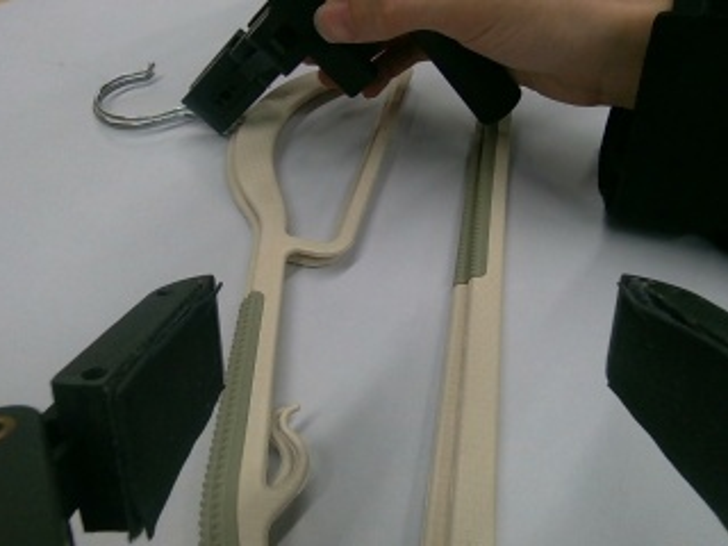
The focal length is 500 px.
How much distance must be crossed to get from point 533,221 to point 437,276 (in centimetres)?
5.5

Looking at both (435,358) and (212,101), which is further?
(212,101)

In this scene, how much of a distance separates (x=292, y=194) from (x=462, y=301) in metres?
0.09

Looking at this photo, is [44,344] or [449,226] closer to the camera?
[44,344]

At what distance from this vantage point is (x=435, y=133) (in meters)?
0.25

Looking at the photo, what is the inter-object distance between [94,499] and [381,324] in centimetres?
12.1

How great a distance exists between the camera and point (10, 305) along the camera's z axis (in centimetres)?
17.6

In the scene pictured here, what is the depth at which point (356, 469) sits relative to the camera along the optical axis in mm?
145

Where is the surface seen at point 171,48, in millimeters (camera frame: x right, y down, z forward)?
(-116, -136, 297)

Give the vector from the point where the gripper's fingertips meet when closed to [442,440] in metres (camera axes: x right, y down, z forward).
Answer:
(0.014, 0.043, 0.035)

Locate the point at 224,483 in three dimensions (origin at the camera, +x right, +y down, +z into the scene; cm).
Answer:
(-3.7, 5.6, 13.1)

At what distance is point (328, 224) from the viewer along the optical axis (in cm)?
20.8

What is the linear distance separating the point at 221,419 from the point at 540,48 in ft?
0.56

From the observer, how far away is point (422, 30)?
8.01 inches

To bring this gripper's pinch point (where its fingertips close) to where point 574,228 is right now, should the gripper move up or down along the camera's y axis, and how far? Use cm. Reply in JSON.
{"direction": "up", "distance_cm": 2.7}

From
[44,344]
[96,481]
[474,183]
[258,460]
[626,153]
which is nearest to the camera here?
[96,481]

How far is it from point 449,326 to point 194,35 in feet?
0.83

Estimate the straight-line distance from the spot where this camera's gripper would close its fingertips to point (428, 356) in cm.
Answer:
6.2

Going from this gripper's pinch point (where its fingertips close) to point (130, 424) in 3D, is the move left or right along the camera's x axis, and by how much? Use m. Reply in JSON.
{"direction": "left", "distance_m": 0.041}

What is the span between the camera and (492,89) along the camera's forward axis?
0.702ft

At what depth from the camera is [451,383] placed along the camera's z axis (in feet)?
0.53

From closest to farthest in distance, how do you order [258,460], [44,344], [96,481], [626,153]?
[96,481]
[258,460]
[44,344]
[626,153]

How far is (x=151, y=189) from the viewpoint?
0.22 meters

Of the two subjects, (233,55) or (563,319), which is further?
(233,55)

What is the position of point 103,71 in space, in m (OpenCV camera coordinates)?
(-0.148, -0.114, 0.278)

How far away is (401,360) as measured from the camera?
168mm

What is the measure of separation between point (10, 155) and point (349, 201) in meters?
0.16
